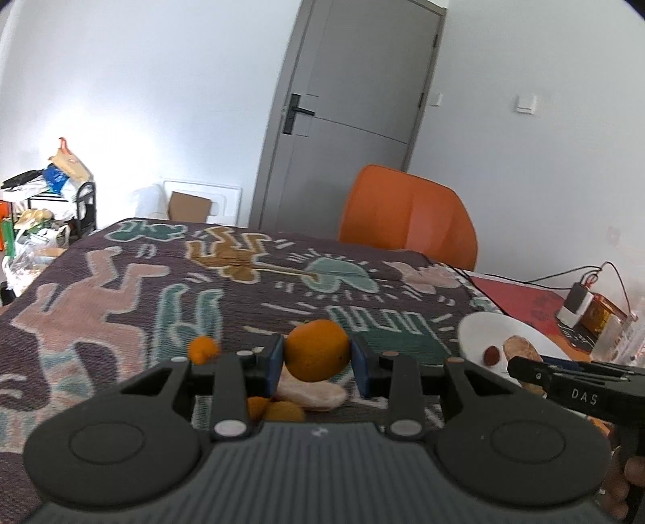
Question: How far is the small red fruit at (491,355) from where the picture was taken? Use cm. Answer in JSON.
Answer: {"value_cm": 30.7}

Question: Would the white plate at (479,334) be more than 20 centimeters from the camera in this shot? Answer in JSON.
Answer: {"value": true}

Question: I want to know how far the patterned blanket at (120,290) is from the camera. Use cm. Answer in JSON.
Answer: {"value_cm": 28.3}

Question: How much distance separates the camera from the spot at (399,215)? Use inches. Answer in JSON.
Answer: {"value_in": 33.9}

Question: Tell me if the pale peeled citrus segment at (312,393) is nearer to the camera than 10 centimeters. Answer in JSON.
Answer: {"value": false}

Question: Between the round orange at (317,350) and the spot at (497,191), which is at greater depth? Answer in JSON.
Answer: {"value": "spot at (497,191)"}

